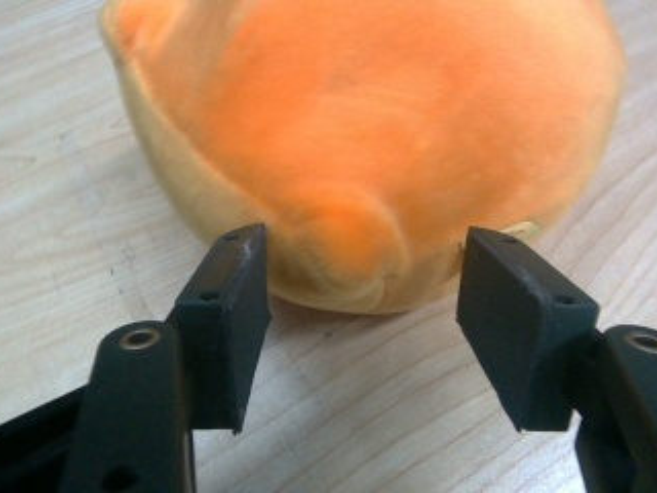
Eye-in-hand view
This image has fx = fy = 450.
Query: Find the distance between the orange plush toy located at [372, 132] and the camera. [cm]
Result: 11.5 cm.
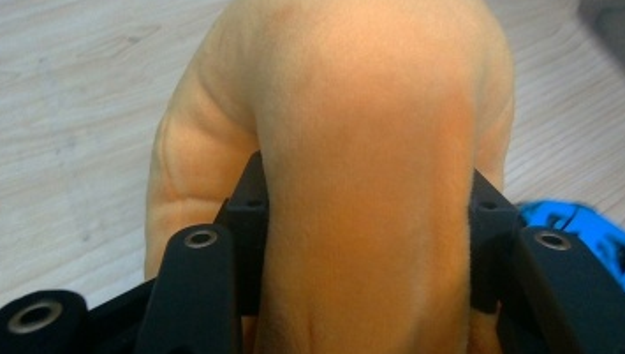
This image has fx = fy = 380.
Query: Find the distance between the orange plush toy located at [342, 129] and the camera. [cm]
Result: 7.4 cm.
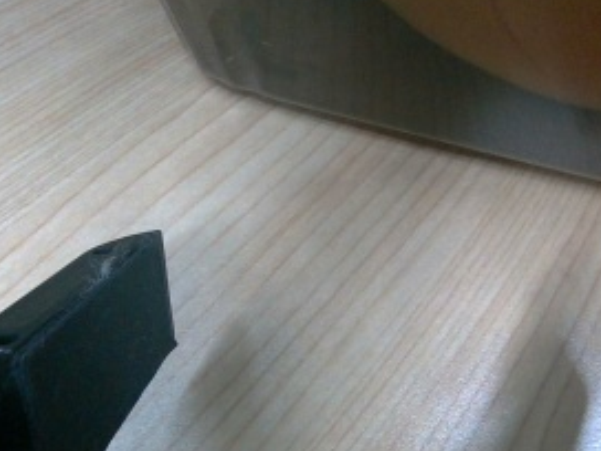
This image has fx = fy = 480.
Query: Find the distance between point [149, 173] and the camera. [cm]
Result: 13.4 cm.
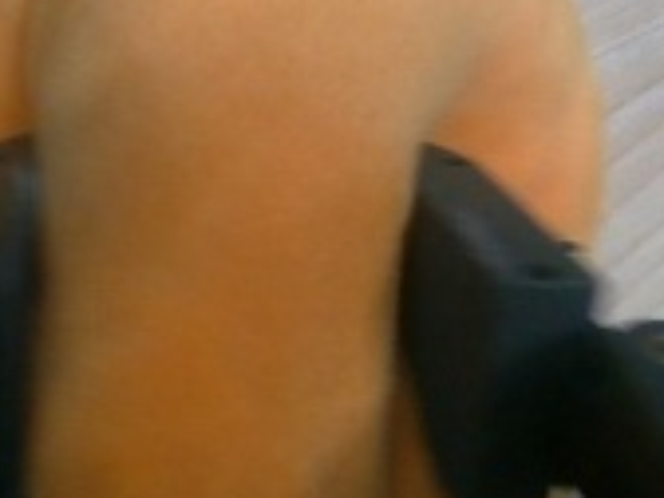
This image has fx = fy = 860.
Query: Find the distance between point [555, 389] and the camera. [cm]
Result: 8.3 cm.
